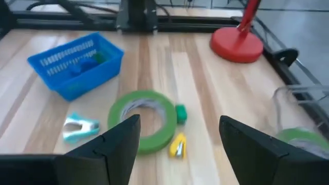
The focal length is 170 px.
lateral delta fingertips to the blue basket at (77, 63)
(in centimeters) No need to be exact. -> 22 to the left
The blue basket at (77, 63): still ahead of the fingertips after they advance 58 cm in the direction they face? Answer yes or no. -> No
